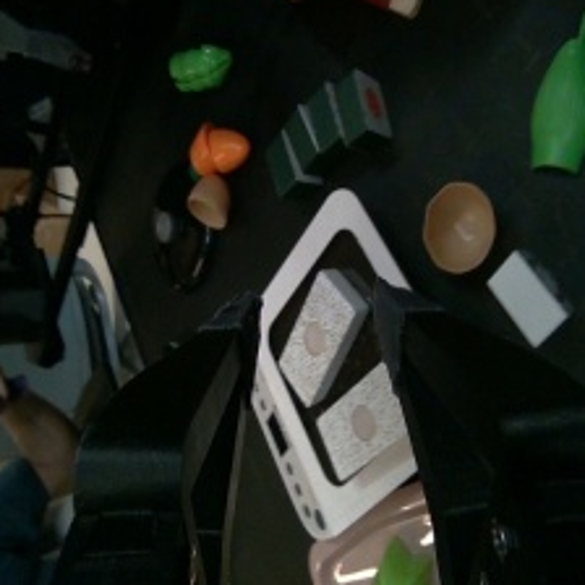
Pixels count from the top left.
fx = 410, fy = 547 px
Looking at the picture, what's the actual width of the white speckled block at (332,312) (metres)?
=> Approximately 0.043 metres.
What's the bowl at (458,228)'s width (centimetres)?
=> Looks like 4.2 centimetres.
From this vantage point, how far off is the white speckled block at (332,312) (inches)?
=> Depth: 11.4 inches.
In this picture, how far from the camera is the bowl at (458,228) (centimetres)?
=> The camera is 27.3 centimetres from the bowl at (458,228).
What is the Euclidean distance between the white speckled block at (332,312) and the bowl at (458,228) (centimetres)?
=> 9.4 centimetres or so.
